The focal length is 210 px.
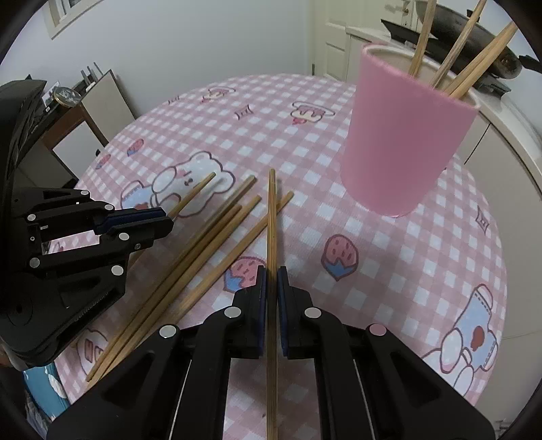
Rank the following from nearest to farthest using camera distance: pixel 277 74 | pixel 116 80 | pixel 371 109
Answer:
pixel 371 109, pixel 277 74, pixel 116 80

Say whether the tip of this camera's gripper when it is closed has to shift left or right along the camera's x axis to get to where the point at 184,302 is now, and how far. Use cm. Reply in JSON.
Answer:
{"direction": "left", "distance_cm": 5.9}

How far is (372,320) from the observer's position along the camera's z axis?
113 mm

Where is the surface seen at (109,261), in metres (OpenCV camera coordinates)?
(-0.089, 0.022, 0.090)

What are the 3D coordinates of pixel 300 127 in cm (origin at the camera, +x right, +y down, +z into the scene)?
(3.2, -9.9, 20.5)

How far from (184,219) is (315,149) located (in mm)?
134

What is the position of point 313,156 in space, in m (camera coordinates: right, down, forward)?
(0.040, -0.059, 0.183)

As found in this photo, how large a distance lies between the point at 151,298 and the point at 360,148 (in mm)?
182

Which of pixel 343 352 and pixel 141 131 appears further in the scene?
pixel 141 131

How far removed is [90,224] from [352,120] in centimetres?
19.7

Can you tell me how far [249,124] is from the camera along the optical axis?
0.22m

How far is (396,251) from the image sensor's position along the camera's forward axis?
13.3cm

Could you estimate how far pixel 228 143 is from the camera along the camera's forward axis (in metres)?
0.20

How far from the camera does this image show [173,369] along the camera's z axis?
52 millimetres

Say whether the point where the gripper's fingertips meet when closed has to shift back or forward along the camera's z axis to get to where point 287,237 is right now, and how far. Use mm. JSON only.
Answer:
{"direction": "forward", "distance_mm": 19}

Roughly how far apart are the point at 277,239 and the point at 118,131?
3.987 feet

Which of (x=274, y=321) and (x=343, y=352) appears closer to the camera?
(x=343, y=352)

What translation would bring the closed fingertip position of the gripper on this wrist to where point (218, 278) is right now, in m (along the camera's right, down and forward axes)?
(-0.036, 0.003, 0.008)

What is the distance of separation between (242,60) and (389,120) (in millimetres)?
1543

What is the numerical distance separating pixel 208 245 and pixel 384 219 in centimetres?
13.6

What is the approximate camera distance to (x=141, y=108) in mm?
1146

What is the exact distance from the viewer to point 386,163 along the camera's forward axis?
0.366 ft

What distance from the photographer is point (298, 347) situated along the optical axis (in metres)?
0.07

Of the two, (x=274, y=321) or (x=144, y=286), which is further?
(x=144, y=286)

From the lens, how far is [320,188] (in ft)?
0.54

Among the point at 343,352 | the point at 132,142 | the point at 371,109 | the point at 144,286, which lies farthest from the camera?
the point at 132,142

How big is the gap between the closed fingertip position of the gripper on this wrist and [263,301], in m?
0.04
